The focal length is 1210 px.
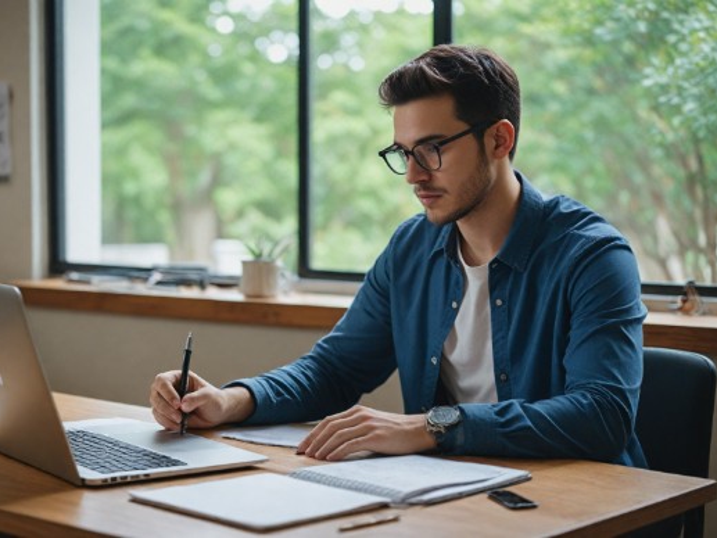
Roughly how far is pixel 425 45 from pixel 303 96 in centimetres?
577

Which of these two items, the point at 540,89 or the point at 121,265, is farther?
the point at 540,89

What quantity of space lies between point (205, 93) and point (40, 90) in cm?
624

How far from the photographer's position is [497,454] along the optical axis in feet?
6.08

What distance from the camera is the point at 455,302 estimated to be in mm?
2263

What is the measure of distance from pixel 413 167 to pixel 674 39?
1.61 metres

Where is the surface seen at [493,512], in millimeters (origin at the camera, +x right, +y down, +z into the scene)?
(171, 309, 1539)

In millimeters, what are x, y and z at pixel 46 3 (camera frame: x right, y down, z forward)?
(-1037, -883, 3998)

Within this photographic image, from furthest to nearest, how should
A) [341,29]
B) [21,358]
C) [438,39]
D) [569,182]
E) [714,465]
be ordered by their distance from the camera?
[341,29]
[569,182]
[438,39]
[714,465]
[21,358]

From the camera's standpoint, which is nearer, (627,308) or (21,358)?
(21,358)

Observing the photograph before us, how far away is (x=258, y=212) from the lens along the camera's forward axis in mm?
10338

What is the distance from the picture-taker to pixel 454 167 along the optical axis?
2.16 metres

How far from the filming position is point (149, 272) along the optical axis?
3.93m

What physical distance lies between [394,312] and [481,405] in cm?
51

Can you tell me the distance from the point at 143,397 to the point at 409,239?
5.19 feet

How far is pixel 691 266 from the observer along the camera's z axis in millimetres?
5716

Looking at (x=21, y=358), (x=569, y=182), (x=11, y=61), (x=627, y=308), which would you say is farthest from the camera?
(x=569, y=182)

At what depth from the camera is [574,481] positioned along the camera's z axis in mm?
1723

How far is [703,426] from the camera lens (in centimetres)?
207

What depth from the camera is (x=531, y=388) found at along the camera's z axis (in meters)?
2.13

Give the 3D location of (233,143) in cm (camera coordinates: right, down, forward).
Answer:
(-106, -107, 1026)

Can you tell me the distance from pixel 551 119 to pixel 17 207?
4174 millimetres

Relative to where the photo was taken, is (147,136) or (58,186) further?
(147,136)
